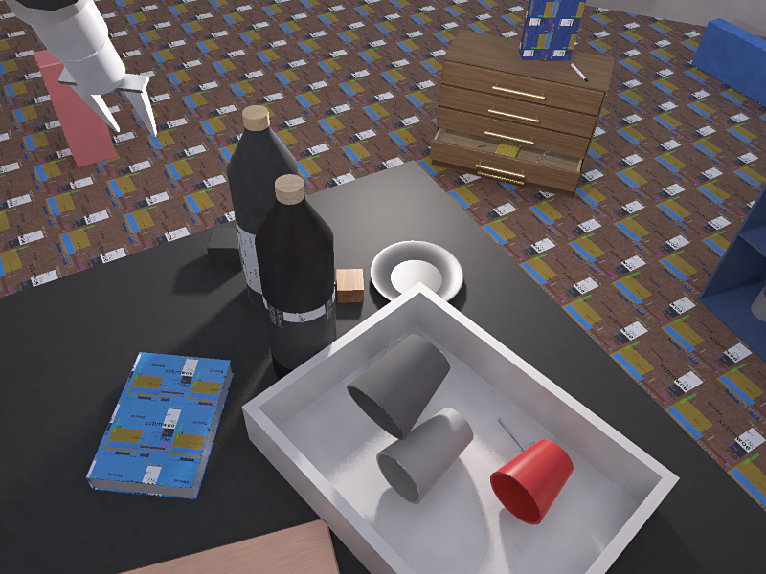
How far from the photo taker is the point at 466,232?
109.2 cm

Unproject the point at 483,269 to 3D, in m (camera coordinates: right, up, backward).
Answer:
(0.159, 0.028, -1.035)

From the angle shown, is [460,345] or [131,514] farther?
[460,345]

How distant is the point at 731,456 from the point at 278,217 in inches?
59.02

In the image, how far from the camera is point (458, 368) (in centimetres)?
89.8

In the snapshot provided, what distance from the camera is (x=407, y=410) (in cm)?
71.8

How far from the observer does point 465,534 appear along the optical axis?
0.742 metres

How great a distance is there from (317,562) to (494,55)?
1.868m

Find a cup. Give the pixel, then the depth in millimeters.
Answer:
[400,385], 720 millimeters

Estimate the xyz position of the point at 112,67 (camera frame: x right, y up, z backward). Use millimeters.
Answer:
(-294, 239, -709)

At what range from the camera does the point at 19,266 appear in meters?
2.043

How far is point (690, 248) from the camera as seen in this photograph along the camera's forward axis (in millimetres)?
2206

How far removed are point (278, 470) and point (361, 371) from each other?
176mm

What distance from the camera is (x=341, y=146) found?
99.65 inches

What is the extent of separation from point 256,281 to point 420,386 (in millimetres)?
312

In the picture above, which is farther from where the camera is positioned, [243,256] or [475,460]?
[243,256]

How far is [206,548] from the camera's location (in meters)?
0.724

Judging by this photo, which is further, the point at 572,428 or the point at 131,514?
the point at 572,428

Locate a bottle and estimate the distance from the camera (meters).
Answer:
(296,277), 0.714 meters
